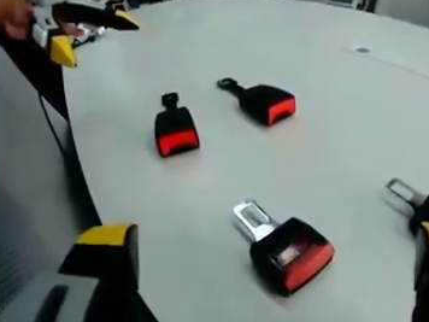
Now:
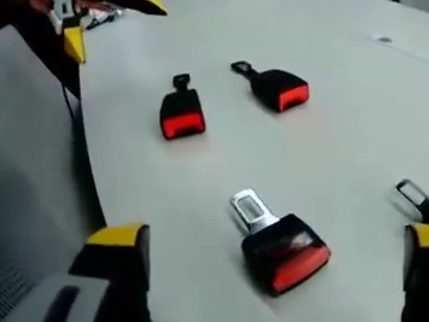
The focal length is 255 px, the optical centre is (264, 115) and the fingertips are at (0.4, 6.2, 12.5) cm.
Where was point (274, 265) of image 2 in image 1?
[285, 266]
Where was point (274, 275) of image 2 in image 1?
[286, 275]
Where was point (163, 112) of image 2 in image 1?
[157, 131]
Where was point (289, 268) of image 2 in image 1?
[300, 266]
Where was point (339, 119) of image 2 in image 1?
[325, 129]
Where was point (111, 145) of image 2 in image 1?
[106, 165]
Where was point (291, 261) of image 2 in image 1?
[300, 260]
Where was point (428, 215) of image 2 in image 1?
[420, 210]
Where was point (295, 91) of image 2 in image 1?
[283, 104]
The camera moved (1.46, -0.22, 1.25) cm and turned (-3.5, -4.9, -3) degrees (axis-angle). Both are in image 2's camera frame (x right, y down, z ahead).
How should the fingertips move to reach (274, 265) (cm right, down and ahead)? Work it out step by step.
Same point in image 1: (285, 266)
Lens distortion: significant, but it mostly cancels in the depth
Without the rotation = (285, 266) rotated by (3.5, 4.9, 3) degrees = (299, 248)
Shift in x = 299 - 274 = 25 px
Pixels from centre = 299 - 264 = 35 px
Depth = (focal length · move right - pixels from centre · move ahead) / shift = (255 · 1.46 - 35 · 1.25) / 25 = (372.3 - 43.75) / 25 = 328.55 / 25 = 13.1 cm
Right of the camera ≈ 0.6 cm
Down from the camera ≈ 8.8 cm
From the fingertips = (right, down, depth) - fingertips = (0.6, 8.8, 13.1) - (0.4, 6.2, 12.5) = (0.2, 2.6, 0.6) cm
Between the fingers? no
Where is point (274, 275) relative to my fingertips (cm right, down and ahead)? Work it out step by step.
Same point in image 1: (286, 275)
Lens distortion: significant, but it mostly cancels in the depth
Without the rotation = (286, 275) rotated by (3.5, 4.9, 3) degrees = (299, 257)
Shift in x = 299 - 274 = 25 px
Pixels from centre = 299 - 264 = 35 px
Depth = (focal length · move right - pixels from centre · move ahead) / shift = (255 · 1.46 - 35 · 1.25) / 25 = (372.3 - 43.75) / 25 = 328.55 / 25 = 13.1 cm
Right of the camera ≈ 0.5 cm
Down from the camera ≈ 9.6 cm
From the fingertips = (right, down, depth) - fingertips = (0.5, 9.6, 13.1) - (0.4, 6.2, 12.5) = (0.1, 3.4, 0.6) cm
Between the fingers? no
